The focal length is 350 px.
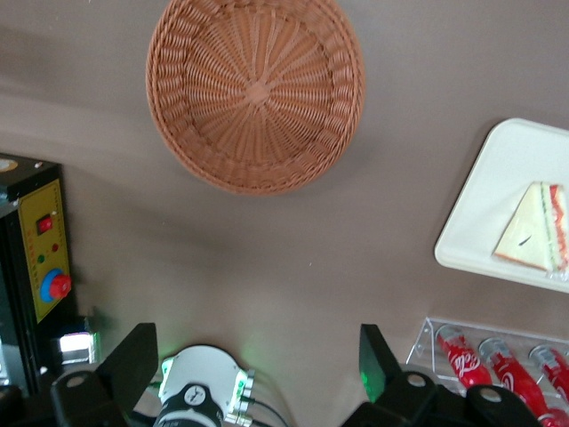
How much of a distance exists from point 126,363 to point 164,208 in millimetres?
512

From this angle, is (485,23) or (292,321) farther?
(292,321)

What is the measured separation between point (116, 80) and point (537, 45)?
603 millimetres

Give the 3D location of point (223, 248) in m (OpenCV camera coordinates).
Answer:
(-0.116, 0.056, 0.632)

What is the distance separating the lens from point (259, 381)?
77.6 centimetres

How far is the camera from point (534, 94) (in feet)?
1.646

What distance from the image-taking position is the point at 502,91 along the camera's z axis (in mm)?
501

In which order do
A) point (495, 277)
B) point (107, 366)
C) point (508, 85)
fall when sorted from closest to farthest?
point (107, 366) → point (508, 85) → point (495, 277)

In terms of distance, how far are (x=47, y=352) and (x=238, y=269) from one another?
0.375 meters

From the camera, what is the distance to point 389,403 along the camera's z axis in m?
0.094

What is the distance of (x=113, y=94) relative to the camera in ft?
1.715

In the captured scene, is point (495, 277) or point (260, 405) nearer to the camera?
point (495, 277)

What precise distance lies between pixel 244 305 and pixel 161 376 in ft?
0.940

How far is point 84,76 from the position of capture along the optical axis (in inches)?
20.17

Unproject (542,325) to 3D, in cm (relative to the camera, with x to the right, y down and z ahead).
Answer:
(50.9, 21.3, 68.2)

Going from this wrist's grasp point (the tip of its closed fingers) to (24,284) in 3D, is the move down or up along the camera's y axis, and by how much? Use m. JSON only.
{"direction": "down", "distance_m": 0.049}

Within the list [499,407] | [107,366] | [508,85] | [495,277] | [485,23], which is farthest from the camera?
[495,277]

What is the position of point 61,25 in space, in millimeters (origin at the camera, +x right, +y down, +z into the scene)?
(-318, -272, 485)

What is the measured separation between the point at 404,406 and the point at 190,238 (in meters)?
0.572

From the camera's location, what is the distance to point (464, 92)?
0.503m

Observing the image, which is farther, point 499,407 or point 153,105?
point 153,105

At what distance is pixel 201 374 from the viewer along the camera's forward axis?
26.13 inches

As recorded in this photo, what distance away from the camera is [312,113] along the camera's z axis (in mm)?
513

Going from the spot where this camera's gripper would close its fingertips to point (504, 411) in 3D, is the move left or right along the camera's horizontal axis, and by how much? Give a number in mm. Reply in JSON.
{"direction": "right", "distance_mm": 69}

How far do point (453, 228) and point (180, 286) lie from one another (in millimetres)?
517

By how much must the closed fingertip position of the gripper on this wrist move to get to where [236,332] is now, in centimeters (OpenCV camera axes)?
(-9.2, 18.5, 55.3)

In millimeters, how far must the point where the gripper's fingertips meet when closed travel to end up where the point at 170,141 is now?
396
